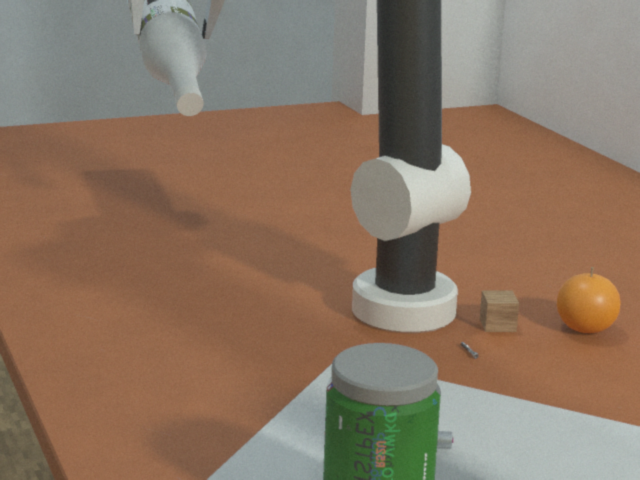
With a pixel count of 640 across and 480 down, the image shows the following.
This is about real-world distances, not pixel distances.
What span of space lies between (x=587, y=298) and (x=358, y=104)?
2.977ft

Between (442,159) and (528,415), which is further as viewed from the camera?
(442,159)

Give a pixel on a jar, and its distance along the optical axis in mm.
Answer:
(381, 414), 915 mm

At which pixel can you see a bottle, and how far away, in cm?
(173, 49), 149.8 cm

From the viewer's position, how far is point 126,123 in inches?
80.59

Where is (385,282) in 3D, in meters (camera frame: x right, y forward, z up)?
(0.068, 1.343, -0.044)

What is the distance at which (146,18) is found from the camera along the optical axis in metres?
1.551

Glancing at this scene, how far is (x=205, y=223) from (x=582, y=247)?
0.468m

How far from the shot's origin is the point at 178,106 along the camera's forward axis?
1.446m

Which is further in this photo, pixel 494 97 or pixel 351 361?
pixel 494 97

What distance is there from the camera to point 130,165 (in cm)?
184.1

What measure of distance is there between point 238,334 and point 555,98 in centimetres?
93.8

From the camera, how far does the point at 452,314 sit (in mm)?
1352

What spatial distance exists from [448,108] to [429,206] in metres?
0.933

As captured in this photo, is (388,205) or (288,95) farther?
(288,95)

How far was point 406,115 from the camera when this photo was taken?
4.187 ft

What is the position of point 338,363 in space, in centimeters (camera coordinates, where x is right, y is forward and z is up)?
(1.4, 94.6, -9.0)

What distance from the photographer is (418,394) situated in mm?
921

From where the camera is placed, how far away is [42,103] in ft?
12.153
